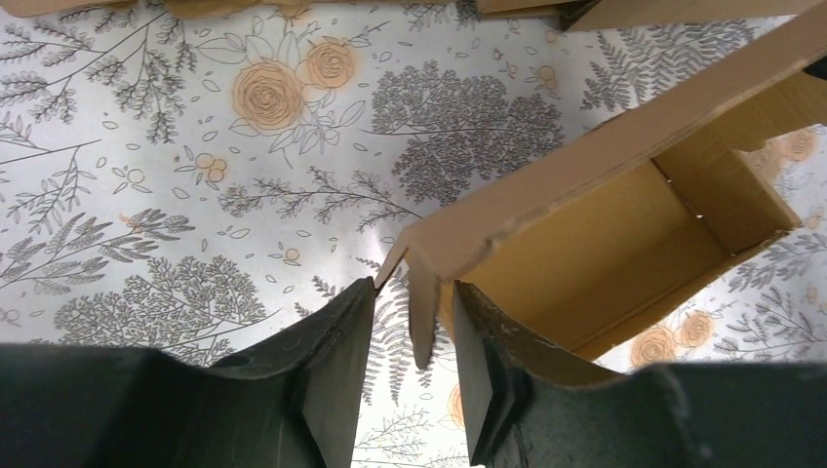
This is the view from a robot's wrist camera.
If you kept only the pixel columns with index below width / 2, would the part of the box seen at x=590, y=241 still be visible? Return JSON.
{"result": "no"}
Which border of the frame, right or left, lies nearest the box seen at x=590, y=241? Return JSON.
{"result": "right"}
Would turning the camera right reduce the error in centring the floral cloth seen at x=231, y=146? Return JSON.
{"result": "no"}
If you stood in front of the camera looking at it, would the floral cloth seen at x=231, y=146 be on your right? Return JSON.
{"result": "yes"}
